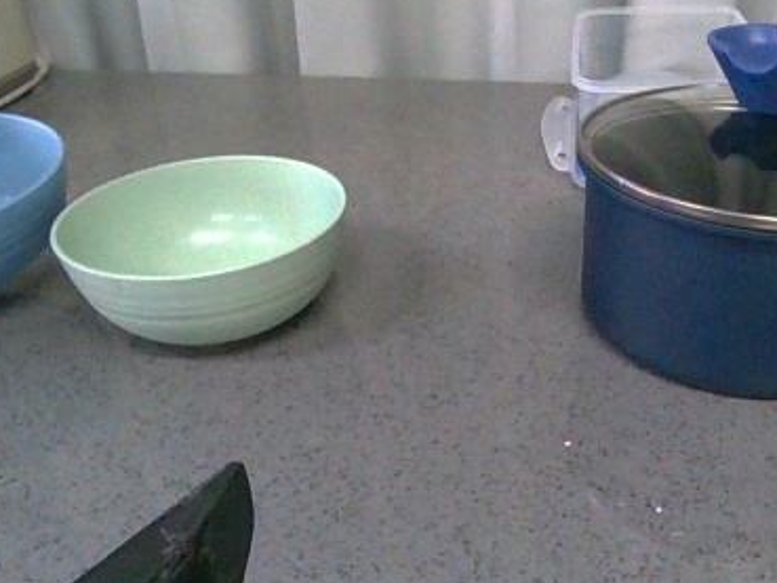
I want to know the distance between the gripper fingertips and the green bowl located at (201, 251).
About 39.8 cm
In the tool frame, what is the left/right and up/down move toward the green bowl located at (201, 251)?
17.8 cm left, then 13.5 cm down
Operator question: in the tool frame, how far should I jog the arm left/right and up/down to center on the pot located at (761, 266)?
8.7 cm right, then 8.2 cm down
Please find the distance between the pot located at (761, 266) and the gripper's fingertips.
About 24.3 cm
